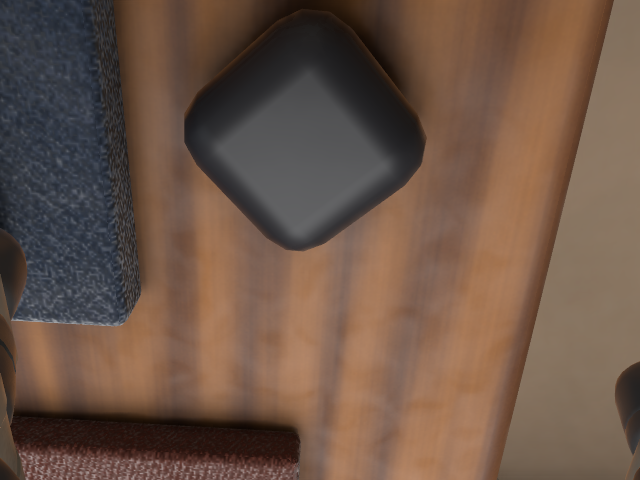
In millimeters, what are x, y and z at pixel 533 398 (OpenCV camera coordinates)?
(476, 354, 1362)

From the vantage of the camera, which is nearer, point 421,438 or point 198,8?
point 198,8

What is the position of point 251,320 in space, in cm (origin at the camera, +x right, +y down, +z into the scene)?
(-3.9, 4.5, 34.4)

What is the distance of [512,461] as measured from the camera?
4.752 ft

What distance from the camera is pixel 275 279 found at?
33.2 centimetres

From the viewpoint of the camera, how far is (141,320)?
346mm

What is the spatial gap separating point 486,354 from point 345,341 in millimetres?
81

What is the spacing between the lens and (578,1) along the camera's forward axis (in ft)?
0.87

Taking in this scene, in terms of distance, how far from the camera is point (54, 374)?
36.5 centimetres

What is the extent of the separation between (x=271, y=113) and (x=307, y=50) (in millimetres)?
28

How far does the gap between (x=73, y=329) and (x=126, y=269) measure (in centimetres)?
7.4

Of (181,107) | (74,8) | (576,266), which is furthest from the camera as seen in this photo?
(576,266)

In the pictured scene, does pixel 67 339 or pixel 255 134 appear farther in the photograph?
pixel 67 339

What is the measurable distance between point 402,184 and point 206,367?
17.0 centimetres

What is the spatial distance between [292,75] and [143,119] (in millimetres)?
93

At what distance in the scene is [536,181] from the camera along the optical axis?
302 millimetres

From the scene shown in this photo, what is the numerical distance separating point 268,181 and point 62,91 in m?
0.09

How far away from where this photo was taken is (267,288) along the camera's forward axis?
1.097ft

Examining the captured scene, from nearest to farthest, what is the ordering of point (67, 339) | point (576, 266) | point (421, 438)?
point (67, 339), point (421, 438), point (576, 266)

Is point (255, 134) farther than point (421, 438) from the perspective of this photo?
No

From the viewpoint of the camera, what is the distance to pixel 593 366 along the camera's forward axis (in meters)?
1.32

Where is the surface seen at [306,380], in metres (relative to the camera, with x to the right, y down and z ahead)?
(-0.008, 0.083, 0.362)

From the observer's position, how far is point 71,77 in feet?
0.83
